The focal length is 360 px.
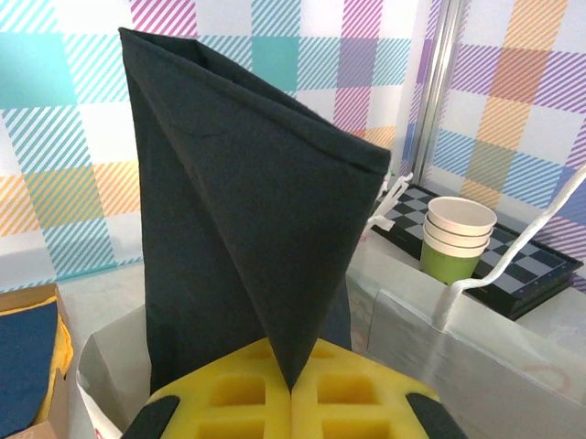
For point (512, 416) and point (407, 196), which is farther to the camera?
point (407, 196)

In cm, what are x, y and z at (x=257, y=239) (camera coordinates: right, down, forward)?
(-0.5, 0.3, 6.2)

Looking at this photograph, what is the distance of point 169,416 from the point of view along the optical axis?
0.187 ft

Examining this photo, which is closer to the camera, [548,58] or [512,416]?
[512,416]

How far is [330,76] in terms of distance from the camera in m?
0.671

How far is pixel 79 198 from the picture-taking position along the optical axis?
54.2 cm

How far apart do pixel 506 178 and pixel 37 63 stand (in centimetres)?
80.8

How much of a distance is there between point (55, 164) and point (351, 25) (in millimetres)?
540

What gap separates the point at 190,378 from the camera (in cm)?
6.9

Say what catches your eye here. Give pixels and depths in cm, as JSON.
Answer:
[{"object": "checkerboard", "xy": [531, 265], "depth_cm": 56.1}]

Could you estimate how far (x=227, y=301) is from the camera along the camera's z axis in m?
0.095

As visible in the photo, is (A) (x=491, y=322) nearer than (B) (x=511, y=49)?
Yes

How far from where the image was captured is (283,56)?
1.991 ft

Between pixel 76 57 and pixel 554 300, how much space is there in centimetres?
77.5

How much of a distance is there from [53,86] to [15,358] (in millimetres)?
337

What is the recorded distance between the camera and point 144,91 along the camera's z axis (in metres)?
0.079

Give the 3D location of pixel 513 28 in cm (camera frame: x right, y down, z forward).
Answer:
(40.9, -34.9, 64.6)

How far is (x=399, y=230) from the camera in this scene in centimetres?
65.9
